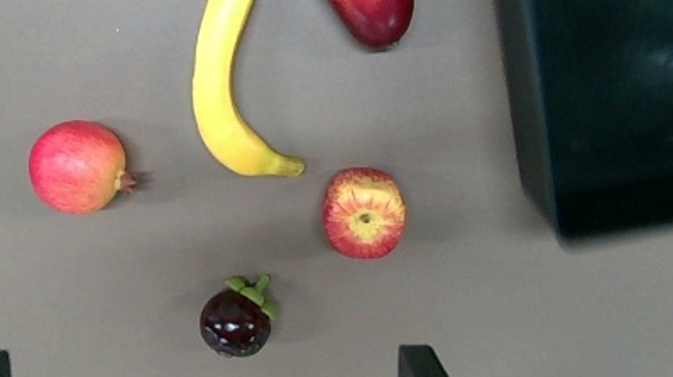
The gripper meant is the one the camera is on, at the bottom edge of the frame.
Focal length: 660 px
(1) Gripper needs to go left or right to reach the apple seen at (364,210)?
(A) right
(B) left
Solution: (A) right
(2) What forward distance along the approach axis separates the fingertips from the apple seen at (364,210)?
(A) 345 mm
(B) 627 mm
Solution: (A) 345 mm
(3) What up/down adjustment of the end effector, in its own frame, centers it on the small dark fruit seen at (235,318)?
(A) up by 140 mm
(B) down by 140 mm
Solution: (B) down by 140 mm
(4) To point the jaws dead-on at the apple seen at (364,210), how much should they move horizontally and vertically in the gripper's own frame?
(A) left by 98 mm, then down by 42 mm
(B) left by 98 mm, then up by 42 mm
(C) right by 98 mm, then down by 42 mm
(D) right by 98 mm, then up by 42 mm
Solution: (C) right by 98 mm, then down by 42 mm
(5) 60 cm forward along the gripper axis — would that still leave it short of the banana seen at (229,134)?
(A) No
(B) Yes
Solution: (A) No
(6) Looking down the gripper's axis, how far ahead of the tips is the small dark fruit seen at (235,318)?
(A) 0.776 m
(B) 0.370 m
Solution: (B) 0.370 m
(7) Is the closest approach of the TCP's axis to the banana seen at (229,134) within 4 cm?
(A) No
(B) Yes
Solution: (B) Yes
